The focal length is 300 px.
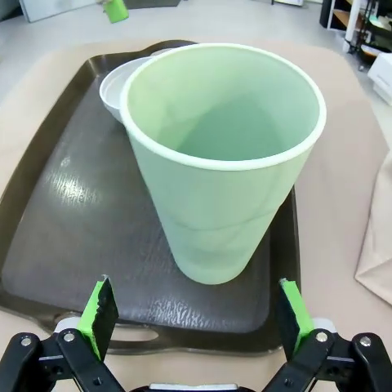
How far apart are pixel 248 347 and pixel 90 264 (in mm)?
148

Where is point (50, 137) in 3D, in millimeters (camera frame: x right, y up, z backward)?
(-177, 72, -326)

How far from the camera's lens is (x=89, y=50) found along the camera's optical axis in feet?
1.592

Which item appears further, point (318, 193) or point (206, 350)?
point (318, 193)

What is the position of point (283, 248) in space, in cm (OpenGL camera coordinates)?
(7.1, -4.2, -23.1)

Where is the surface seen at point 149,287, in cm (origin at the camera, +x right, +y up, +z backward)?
(-3.7, -7.4, -22.9)

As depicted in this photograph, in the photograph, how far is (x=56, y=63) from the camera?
1.542 ft

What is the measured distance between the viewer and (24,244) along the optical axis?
0.833 ft

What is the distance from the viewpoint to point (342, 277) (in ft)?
0.739

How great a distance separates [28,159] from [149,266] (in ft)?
0.623

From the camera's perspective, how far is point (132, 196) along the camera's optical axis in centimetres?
28.1

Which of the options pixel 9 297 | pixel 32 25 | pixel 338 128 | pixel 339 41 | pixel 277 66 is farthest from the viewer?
pixel 32 25

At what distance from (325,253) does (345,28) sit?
311.3 centimetres

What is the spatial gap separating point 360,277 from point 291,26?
290.6cm

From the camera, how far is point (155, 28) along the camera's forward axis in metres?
2.447

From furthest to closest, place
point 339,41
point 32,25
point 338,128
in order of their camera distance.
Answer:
point 32,25 → point 339,41 → point 338,128

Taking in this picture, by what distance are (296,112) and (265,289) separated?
0.473 ft

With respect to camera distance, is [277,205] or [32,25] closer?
[277,205]

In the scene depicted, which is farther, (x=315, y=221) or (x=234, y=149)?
(x=315, y=221)

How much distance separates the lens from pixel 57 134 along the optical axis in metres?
0.336

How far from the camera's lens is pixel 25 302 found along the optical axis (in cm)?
21.7

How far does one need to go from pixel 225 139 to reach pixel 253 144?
0.062 ft

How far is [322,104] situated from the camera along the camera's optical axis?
11.4cm
